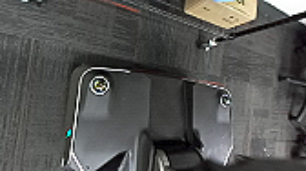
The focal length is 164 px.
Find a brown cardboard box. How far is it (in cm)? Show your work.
Position in the image: (221, 10)
Edge pixels: (192, 14), (255, 14)
Apparent size = 255 - 192 = 63 px
Actual size ~ 26.4 cm
Depth = focal length * actual size / apparent size = 164 * 26.4 / 63 = 68.7 cm
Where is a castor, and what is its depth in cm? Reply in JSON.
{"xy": [206, 42], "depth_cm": 95.4}
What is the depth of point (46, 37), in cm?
64.4
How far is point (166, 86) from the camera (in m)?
0.644
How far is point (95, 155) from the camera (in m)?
0.457
